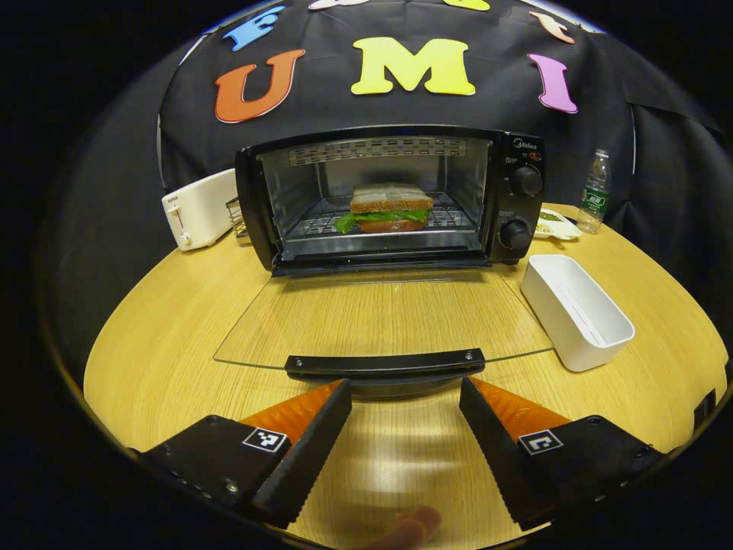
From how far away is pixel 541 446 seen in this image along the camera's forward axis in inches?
1.84

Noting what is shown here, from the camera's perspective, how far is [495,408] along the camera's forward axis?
0.090m

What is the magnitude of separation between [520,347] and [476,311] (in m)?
0.062

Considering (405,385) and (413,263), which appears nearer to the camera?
(405,385)

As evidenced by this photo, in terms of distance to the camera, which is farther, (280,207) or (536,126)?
(536,126)

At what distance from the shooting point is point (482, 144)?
0.195 m

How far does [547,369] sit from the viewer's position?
149mm

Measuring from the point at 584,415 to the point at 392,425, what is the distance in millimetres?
155

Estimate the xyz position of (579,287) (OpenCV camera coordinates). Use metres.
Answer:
(0.224, 0.014, 0.187)

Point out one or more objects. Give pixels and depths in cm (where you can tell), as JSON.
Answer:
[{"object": "white toaster", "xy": [199, 208]}, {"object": "water bottle", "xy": [595, 191]}, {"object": "small divided dish", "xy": [556, 224], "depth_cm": 33.3}, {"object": "round wooden table", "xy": [156, 344]}, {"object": "dark handle", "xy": [384, 363], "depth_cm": 14.7}, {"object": "white rectangular tray", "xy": [574, 309]}]

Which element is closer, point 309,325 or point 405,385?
point 405,385

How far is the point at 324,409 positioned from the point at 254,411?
95mm

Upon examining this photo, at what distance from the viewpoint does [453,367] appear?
139mm

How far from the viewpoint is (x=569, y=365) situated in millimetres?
138

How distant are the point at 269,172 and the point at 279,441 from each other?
265mm

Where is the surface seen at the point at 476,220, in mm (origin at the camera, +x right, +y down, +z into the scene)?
(124, -72, 251)

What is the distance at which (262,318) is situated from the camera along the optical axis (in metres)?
0.247

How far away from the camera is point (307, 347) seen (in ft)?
0.685
